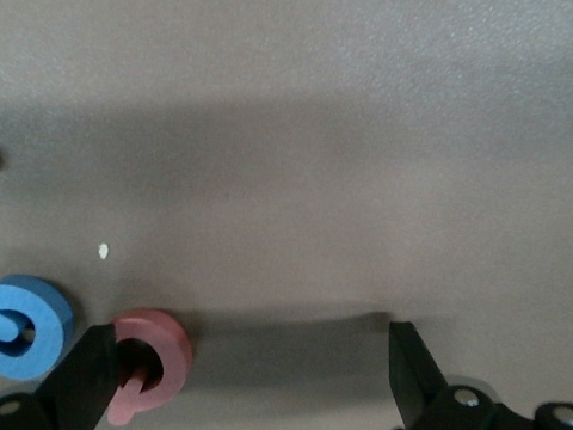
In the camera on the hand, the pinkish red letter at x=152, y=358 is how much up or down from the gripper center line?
0.4 cm down
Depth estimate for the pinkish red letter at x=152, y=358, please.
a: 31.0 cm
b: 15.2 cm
b
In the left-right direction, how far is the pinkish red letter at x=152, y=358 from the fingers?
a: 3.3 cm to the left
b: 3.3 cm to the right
a
